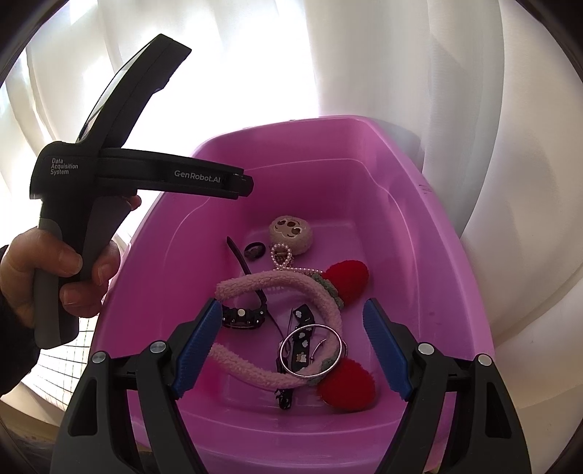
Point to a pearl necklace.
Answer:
[280,253]

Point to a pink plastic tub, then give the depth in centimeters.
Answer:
(255, 133), 28.9 centimeters

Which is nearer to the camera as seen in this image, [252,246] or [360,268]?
[360,268]

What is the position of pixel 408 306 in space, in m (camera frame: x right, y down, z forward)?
(0.100, 0.050, 0.171)

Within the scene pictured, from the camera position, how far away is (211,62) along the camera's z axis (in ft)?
0.762

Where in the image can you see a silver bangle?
(309, 326)

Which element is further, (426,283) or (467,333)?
(426,283)

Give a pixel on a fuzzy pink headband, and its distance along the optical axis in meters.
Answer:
(255, 282), 0.275 meters

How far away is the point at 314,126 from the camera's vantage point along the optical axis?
28.2 centimetres

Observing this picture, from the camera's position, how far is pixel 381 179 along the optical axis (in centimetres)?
23.2

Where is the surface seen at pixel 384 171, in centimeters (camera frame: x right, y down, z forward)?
(9.9, -8.3, 21.7)

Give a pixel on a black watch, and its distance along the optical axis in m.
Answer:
(242, 315), 0.258 m

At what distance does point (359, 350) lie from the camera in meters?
0.250

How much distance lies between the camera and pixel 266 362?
0.831ft

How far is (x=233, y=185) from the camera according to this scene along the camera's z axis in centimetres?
14.3

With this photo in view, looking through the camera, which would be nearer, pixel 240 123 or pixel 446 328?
pixel 446 328

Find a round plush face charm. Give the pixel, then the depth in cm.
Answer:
[291, 233], 34.0 cm

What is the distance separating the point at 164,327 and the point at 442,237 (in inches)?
9.42

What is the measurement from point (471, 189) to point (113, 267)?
26.9 centimetres

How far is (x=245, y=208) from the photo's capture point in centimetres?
37.5

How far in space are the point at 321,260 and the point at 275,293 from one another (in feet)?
0.287

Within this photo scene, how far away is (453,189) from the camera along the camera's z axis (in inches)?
5.77

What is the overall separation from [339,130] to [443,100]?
0.185 m
